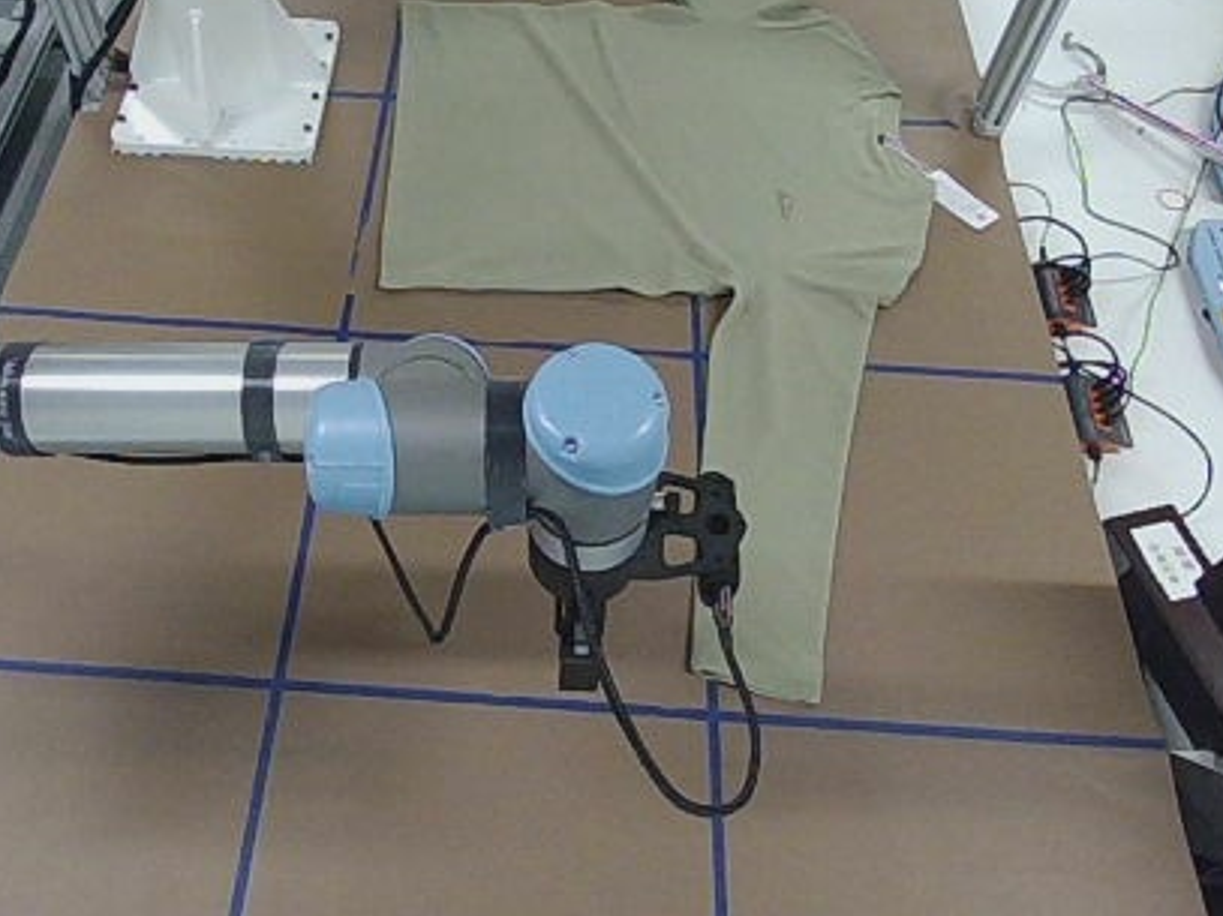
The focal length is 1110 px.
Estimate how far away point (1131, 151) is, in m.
1.572
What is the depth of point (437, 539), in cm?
110.5
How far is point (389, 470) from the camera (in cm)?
58.3
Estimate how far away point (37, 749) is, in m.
0.985
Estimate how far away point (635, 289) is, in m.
1.287
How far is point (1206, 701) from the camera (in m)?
1.069
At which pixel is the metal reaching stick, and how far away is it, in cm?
(1143, 121), 160.5 cm
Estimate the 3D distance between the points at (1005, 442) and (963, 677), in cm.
27.4
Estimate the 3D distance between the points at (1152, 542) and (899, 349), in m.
0.317
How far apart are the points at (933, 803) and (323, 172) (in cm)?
96.9
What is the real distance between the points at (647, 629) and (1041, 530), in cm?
41.7
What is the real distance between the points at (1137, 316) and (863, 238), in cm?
37.9
